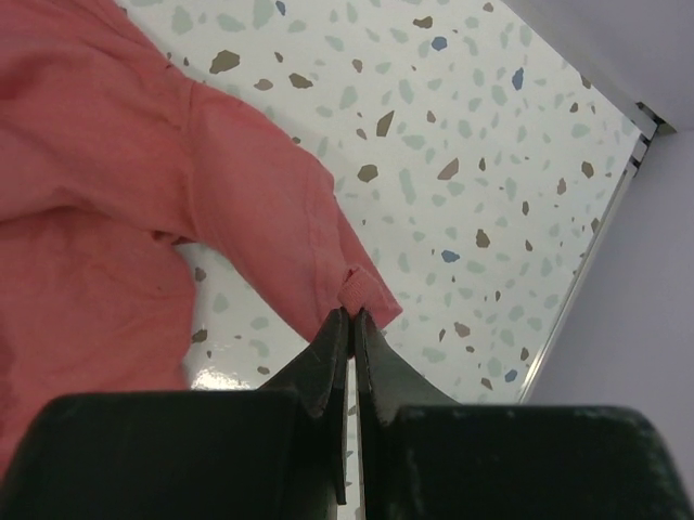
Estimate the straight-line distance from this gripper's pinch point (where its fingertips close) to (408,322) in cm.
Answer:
25.1

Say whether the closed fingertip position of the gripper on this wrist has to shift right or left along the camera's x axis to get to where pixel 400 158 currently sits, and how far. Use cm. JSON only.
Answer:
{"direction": "right", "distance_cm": 4.1}

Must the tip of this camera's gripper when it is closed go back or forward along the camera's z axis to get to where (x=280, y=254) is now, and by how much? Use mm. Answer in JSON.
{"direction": "forward", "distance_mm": 68}

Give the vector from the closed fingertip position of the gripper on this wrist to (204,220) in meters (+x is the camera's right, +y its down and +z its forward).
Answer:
(-0.096, -0.048, 0.124)

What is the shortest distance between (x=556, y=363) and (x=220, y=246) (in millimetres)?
397

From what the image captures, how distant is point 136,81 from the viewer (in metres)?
0.284

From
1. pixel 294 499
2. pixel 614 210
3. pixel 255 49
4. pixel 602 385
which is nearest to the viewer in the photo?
pixel 294 499

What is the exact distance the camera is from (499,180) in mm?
413

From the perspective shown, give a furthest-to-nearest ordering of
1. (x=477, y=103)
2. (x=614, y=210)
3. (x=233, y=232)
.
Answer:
(x=614, y=210) → (x=477, y=103) → (x=233, y=232)

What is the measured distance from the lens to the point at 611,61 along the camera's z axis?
447mm

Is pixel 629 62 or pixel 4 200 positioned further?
pixel 629 62

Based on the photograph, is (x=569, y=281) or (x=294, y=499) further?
(x=569, y=281)

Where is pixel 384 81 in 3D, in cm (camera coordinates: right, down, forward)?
(2.5, -15.9, 36.5)

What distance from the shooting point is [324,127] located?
351 millimetres

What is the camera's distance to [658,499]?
0.029 metres

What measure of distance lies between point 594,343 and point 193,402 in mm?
514

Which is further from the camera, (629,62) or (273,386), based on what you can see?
(629,62)

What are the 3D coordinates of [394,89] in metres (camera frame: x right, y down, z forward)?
(0.033, -0.154, 0.369)

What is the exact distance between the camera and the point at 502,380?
17.12 inches

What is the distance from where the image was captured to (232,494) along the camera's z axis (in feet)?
0.096

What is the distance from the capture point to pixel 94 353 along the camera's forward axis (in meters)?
0.309

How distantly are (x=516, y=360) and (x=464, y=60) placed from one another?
11.73 inches

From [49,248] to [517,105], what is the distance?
41.5 cm

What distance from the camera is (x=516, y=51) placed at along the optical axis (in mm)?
406

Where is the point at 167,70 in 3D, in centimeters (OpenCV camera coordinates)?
(-12.8, -13.3, 28.8)

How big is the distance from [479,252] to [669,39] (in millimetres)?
266

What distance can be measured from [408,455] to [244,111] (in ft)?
0.912
